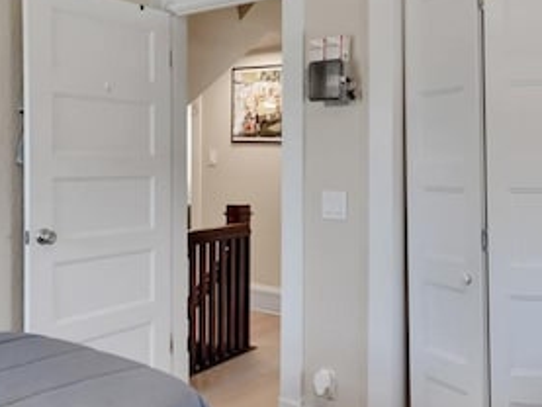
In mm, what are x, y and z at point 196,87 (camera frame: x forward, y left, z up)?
(4254, 525, 853)

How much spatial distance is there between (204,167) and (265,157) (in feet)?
2.48

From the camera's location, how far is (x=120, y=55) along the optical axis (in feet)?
9.22

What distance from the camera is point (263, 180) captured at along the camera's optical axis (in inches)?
203

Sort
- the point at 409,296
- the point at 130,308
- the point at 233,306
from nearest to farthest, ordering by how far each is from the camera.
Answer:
the point at 409,296
the point at 130,308
the point at 233,306

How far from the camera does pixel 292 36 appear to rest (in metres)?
2.53

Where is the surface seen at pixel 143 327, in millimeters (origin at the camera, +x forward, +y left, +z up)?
(2932, 621, -621)

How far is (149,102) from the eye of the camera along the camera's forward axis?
2.94 meters

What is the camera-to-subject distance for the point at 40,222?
2538mm

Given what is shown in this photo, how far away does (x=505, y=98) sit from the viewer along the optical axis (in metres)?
1.89

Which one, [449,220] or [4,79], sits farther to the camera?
[4,79]

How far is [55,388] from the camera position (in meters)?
1.43

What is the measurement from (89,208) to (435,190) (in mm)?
1564

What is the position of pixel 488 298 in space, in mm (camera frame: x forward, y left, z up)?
(1967, -776, -337)

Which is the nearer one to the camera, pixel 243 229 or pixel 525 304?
pixel 525 304

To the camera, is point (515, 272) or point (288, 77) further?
point (288, 77)

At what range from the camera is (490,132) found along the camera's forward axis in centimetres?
193

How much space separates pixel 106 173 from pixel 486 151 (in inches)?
68.0

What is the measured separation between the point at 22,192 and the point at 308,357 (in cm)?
145

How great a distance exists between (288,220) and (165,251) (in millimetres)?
810

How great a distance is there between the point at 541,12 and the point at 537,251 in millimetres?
802

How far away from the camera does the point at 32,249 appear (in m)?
2.52

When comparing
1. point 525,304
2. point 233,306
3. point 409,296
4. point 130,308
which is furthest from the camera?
point 233,306
